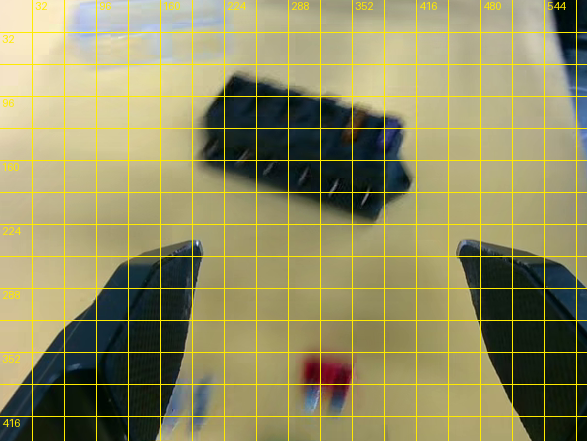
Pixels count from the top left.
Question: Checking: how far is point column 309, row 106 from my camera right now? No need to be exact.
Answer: 18 cm

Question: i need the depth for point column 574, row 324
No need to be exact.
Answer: 6 cm

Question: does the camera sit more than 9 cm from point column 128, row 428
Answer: no

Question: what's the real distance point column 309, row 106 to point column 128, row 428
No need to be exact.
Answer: 15 cm

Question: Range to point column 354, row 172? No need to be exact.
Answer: 16 cm

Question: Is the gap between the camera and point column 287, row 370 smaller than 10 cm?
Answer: no

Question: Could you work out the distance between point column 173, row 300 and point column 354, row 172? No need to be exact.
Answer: 10 cm

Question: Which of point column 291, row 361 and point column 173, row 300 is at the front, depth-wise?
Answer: point column 173, row 300

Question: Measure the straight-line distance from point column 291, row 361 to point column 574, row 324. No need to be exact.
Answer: 10 cm

